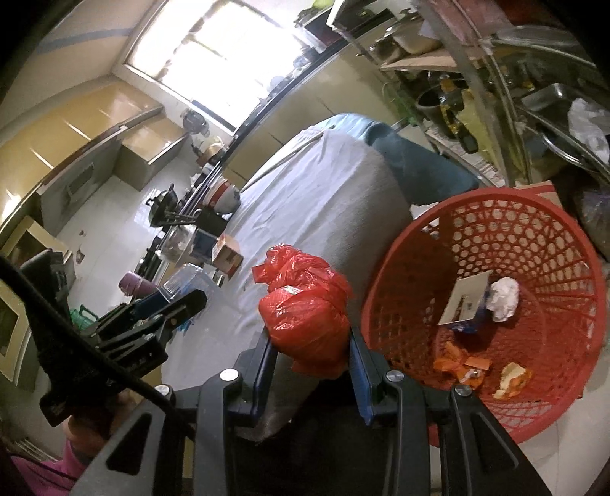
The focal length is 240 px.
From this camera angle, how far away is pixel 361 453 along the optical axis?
7.00 inches

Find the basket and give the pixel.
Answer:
(534,237)

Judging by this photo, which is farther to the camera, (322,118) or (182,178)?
(182,178)

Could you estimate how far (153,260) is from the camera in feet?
3.055

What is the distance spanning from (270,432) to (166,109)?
265.3 cm

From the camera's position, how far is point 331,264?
22.9cm

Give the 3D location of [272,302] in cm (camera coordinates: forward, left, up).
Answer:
(11.6, 1.8, -1.7)

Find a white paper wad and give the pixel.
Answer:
[503, 298]

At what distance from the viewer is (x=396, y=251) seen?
239 mm

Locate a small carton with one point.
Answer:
(467, 303)

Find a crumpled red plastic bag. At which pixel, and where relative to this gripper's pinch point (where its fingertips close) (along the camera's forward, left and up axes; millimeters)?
[305,305], offset (-22, 3, 19)

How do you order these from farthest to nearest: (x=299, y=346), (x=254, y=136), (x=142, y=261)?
1. (x=254, y=136)
2. (x=142, y=261)
3. (x=299, y=346)

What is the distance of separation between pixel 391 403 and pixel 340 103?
5.535ft

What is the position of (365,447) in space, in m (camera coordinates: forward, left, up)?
(0.182, -0.057, -0.182)

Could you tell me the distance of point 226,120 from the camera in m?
1.884

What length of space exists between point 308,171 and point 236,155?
1.464m

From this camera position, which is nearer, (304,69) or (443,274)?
(443,274)

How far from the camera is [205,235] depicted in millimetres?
508

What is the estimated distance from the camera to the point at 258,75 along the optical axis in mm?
1548

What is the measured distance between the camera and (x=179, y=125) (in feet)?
5.828

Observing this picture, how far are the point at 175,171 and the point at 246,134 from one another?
1004 mm
